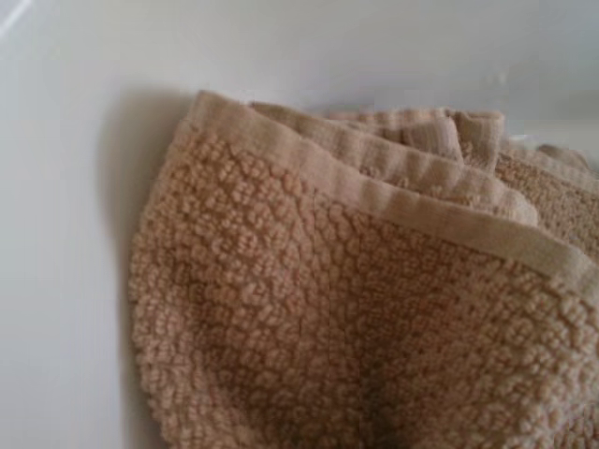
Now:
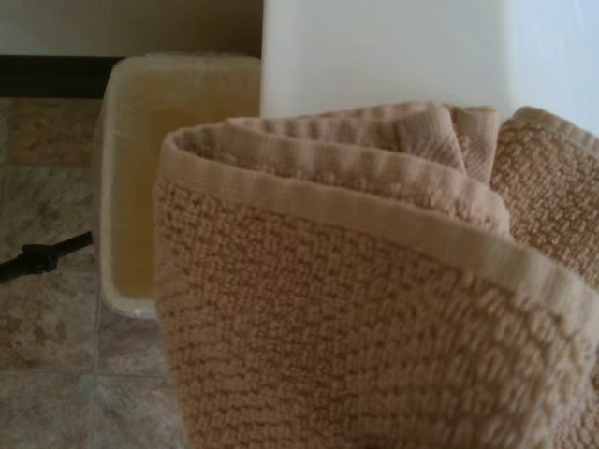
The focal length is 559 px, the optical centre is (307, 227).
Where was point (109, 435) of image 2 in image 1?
out of view
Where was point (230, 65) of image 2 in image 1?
out of view
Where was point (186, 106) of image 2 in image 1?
out of view
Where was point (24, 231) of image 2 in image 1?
out of view
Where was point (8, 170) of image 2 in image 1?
out of view
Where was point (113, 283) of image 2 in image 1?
out of view
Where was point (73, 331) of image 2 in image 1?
out of view
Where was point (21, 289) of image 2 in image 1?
out of view
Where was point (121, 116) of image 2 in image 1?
out of view
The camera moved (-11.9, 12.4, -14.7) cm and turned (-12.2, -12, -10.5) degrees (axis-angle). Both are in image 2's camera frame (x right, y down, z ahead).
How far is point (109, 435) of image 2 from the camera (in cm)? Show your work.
Same point in image 1: out of view, so can't triangulate
Depth: about 107.0 cm
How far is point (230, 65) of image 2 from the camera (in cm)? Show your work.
Same point in image 1: out of view, so can't triangulate
Depth: about 71.5 cm
